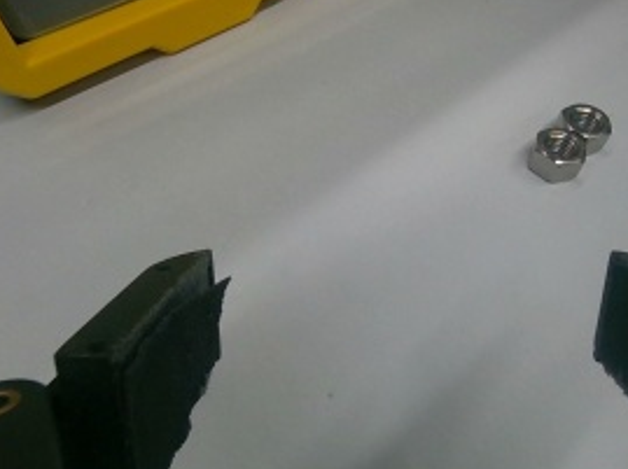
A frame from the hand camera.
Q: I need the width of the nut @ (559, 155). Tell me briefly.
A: Roughly 2.3 cm.
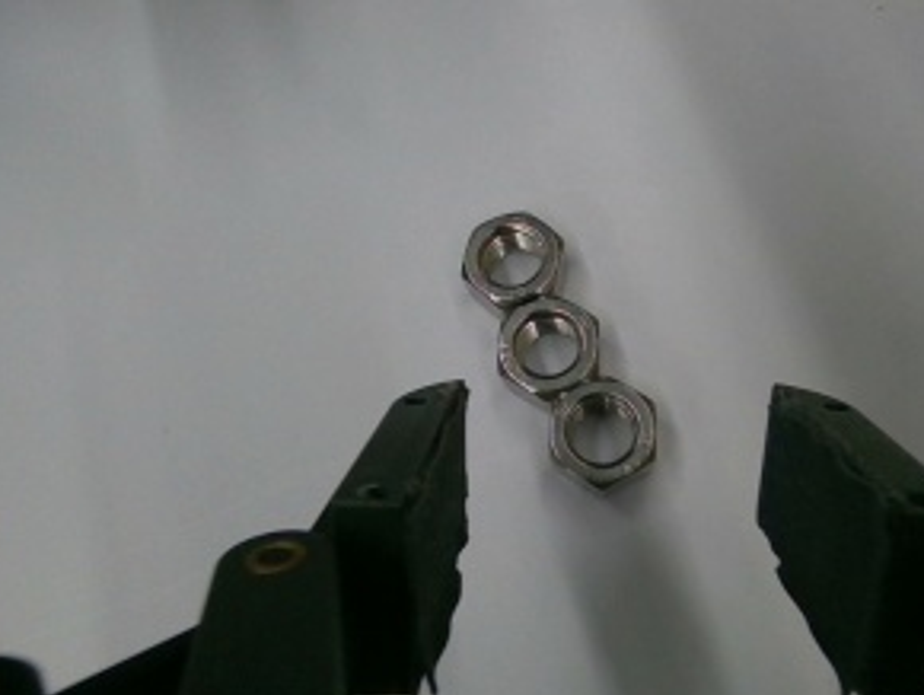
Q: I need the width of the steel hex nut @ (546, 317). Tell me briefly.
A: Roughly 2.1 cm.
